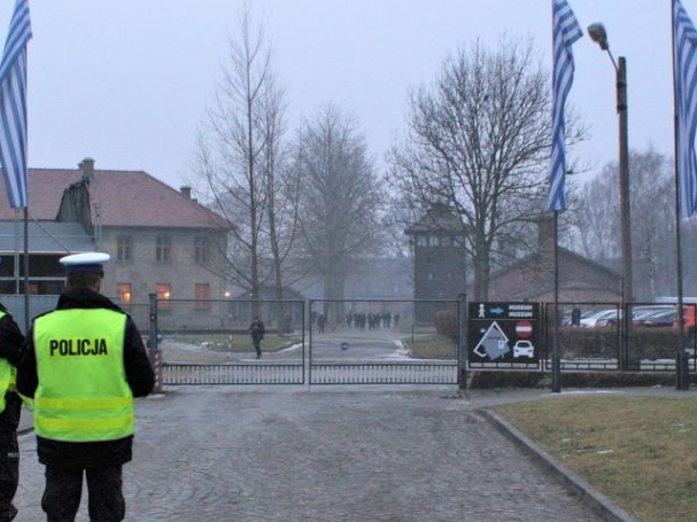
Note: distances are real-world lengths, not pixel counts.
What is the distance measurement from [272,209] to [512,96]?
13.1 meters

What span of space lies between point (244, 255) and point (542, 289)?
46.6 feet

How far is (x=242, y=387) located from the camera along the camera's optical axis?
80.1 ft

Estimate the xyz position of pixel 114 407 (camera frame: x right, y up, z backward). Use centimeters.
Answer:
(-121, -76, -540)

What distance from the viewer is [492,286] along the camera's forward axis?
56.0 metres

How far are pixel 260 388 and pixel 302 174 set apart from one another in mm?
32428

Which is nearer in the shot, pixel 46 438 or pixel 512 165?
pixel 46 438

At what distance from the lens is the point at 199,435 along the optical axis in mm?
14963

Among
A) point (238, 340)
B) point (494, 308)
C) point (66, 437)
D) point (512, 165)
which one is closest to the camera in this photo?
point (66, 437)

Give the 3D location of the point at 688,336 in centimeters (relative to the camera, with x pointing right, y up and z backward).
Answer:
(784, -177, -2561)

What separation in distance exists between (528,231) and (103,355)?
3640cm

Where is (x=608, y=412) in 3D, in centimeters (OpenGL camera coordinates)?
(363, -214, -1540)

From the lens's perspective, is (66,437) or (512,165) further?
(512,165)

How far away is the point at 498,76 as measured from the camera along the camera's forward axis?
131 ft

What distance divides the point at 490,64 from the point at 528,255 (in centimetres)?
741

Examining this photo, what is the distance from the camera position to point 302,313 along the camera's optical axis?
80.4ft

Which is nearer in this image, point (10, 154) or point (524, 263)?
point (10, 154)

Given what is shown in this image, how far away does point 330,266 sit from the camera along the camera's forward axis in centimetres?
6313

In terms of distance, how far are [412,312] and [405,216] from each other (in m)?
15.0

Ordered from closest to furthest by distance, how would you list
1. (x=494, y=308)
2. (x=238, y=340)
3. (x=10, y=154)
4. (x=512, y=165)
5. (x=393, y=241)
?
(x=10, y=154)
(x=494, y=308)
(x=238, y=340)
(x=512, y=165)
(x=393, y=241)

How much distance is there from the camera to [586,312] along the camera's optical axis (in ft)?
123

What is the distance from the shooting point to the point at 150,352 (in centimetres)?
2156

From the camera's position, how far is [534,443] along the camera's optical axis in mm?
13527
